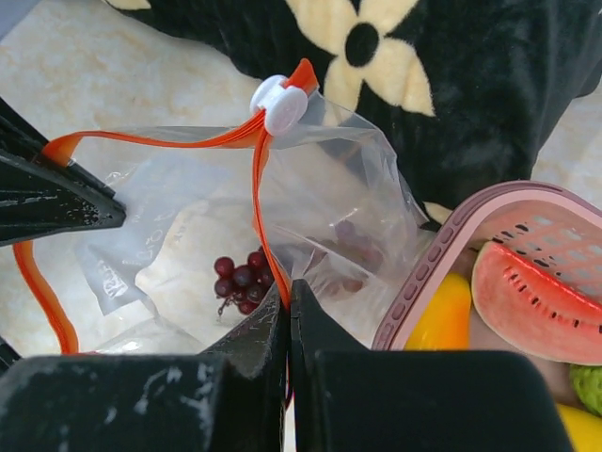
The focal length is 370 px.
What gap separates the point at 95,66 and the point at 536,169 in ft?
1.85

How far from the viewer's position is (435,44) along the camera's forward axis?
0.28 meters

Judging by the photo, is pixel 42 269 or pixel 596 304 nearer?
pixel 596 304

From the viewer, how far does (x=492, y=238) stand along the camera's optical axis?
335mm

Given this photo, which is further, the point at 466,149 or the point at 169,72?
the point at 169,72

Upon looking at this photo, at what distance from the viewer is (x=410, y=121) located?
306mm

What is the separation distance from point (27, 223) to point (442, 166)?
289 mm

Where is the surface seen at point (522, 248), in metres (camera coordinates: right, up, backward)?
(0.196, -0.017, -0.322)

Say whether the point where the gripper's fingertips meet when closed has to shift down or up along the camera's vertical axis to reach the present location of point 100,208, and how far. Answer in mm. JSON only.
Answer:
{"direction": "up", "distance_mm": 30}

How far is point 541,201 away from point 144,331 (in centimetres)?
40.2

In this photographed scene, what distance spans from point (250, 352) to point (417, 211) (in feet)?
1.04

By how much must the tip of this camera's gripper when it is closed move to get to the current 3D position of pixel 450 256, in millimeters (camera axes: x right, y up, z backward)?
(100, 2, -87)

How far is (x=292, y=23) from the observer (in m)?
0.32

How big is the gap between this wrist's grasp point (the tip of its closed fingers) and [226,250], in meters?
0.29

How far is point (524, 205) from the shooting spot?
0.846 ft

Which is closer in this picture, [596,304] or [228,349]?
[228,349]

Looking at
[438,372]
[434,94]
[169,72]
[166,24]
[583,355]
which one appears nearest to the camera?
[438,372]

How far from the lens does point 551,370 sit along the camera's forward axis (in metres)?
0.37

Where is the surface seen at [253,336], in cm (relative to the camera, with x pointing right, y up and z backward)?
(-1.1, -2.4, -8.3)

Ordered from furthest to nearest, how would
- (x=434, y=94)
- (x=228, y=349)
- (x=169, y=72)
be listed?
(x=169, y=72), (x=434, y=94), (x=228, y=349)

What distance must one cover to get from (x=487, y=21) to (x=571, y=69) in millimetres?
83

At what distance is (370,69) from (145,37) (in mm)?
342

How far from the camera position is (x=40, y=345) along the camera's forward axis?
0.42 metres

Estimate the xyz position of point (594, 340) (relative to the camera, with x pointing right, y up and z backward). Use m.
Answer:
(0.254, -0.096, -0.315)

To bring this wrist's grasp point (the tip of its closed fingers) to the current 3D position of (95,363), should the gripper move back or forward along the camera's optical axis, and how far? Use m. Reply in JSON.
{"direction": "back", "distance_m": 0.116}

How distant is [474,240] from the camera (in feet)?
1.14

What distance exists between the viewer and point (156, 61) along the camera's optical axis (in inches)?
18.71
